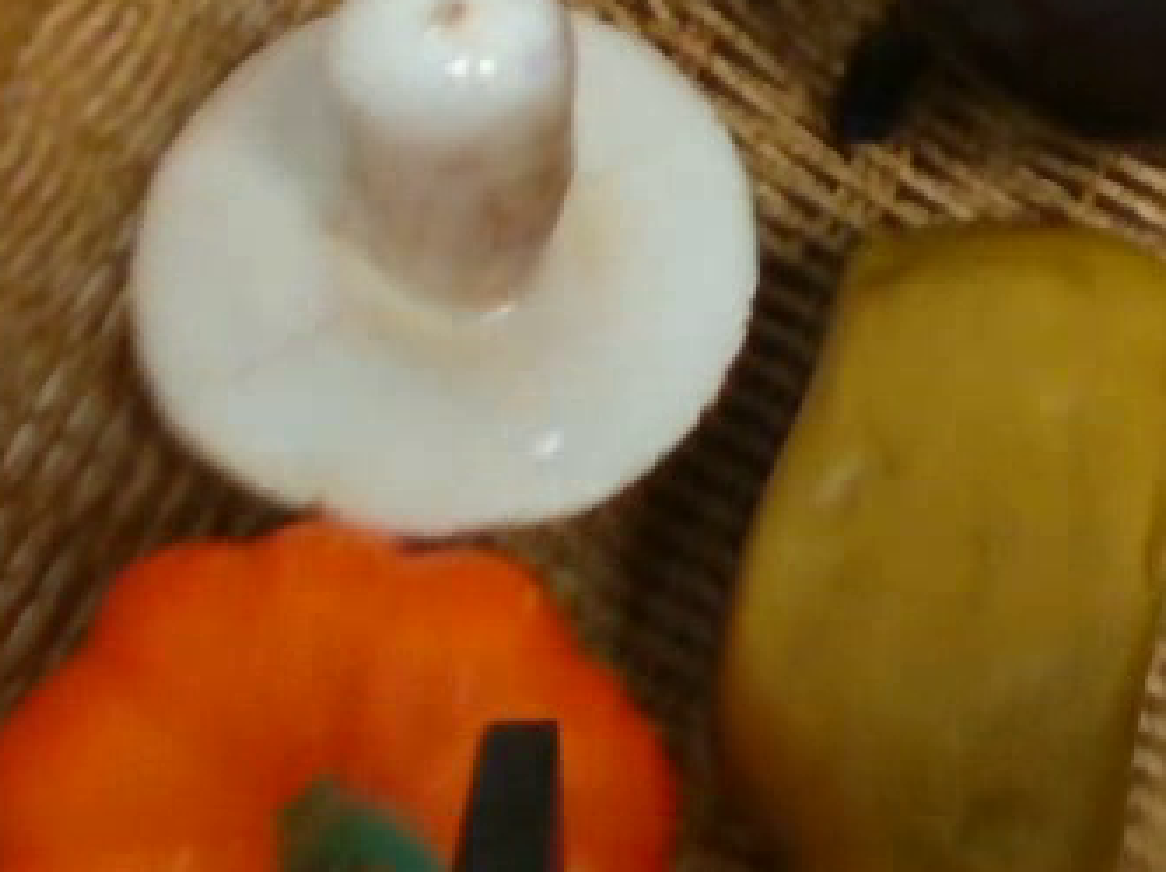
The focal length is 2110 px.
In this image, is the white mushroom narrower than 4 centimeters? Return a boolean. Answer: False
How far off is the yellow-brown potato from whoever took this picture, in centimeters? Reply in plain English. Answer: Roughly 24.4 centimeters from the viewpoint.
Calculate the distance from the white mushroom @ (x=453, y=260) to the yellow-brown potato @ (x=978, y=572). In centimeters, please. Reply in plain English. Answer: approx 7.1 centimeters
How far off is the orange pumpkin from whoever took this picture, in centimeters? Reply in plain English. Answer: Looks like 22.8 centimeters.
depth of the white mushroom
In centimeters, please. Reply in plain English. Answer: Estimated at 24.9 centimeters.
